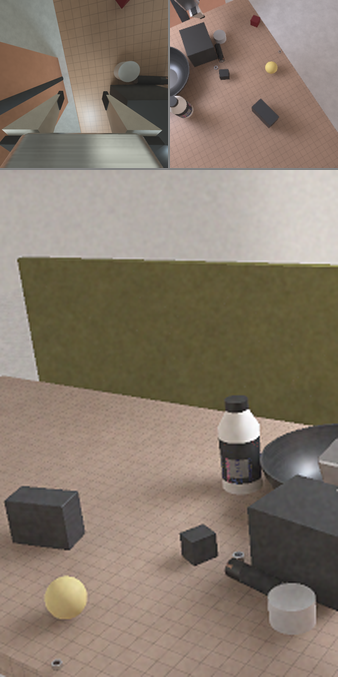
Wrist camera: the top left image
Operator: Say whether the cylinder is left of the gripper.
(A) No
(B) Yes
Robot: A
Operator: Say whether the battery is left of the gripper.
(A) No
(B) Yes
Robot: A
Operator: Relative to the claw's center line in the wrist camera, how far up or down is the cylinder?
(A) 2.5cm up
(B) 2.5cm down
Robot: A
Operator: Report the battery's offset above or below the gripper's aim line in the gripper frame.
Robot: 0.5cm up
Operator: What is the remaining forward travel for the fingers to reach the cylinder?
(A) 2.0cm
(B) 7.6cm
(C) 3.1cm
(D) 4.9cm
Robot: D
